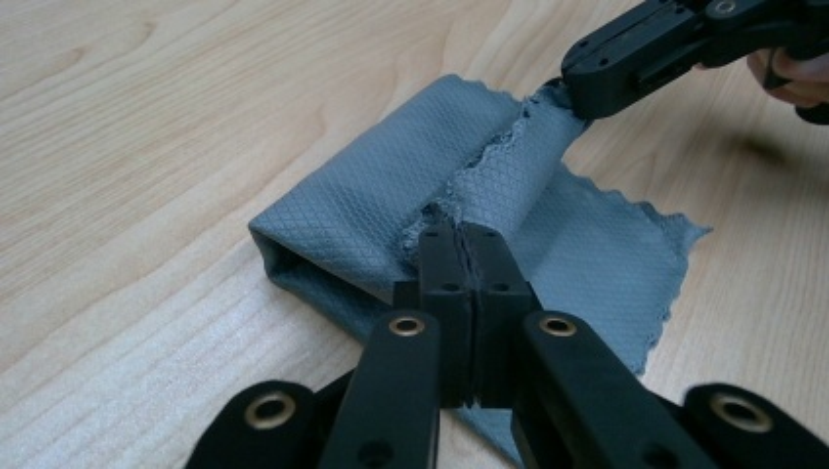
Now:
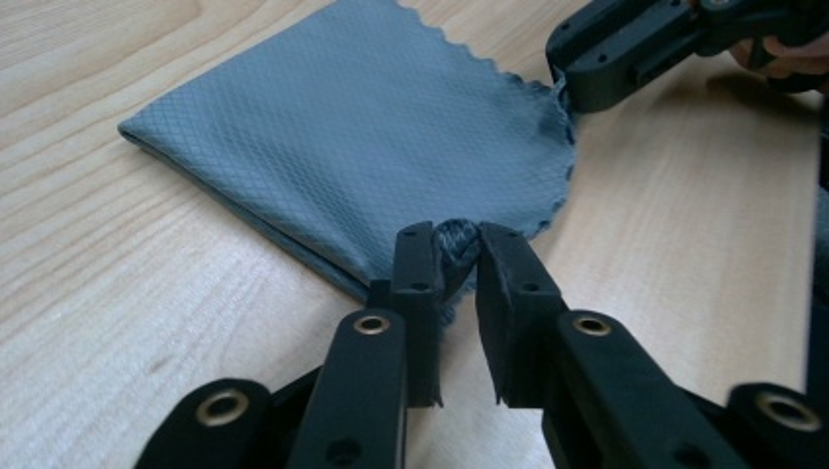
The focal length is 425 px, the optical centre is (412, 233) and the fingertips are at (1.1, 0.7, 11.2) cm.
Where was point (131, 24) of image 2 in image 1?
[267, 147]
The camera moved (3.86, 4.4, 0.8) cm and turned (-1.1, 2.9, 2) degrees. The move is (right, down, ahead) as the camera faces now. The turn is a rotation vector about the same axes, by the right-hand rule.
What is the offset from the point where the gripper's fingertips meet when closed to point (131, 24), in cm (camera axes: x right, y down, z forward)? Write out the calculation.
Match in image 1: (267, 147)
Lens distortion: small
With the camera's turn undone = (267, 147) rotated by (1.1, -2.9, -2) degrees = (239, 142)
Parallax in y = 142 − 24 = 118 px
Pixels from centre = 142 − 233 = -91 px
Depth = (focal length × move down − pixels from centre × move ahead) ÷ parallax = (425 × 4.4 − (-91) × 0.8) ÷ 118 = (1870 − (-72.8)) ÷ 118 = 1942.8 ÷ 118 = 16.5 cm
Right of the camera ≈ -11.1 cm
Down from the camera ≈ -8.2 cm
From the fingertips = (right, down, depth) − fingertips = (-11.1, -8.2, 16.5) − (1.1, 0.7, 11.2) = (-12.2, -8.9, 5.3) cm
Between the fingers? no
